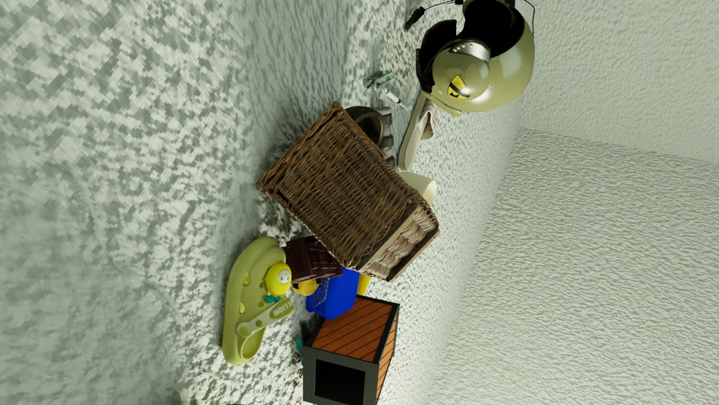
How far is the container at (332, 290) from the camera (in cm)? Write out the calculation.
Edges: (357, 272), (317, 314)
True span ≈ 10.8 cm
Apparent span = √((357 - 317)² + (314 - 272)²) = 58 px
Focal length ≈ 520 px
Depth = focal length · true span / apparent span = 520 · 10.8 / 58 = 96.8 cm
